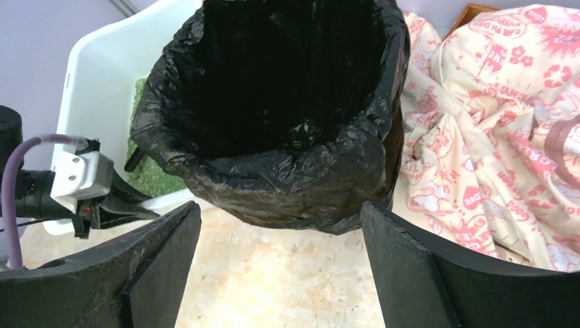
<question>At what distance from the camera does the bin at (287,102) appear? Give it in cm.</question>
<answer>47.5 cm.</answer>
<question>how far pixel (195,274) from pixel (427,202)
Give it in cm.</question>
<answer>roughly 40.0 cm</answer>
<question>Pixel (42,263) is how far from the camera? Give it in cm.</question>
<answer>It's about 64.4 cm away.</answer>
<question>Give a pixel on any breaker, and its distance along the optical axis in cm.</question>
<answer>I can't spot any breaker.</answer>
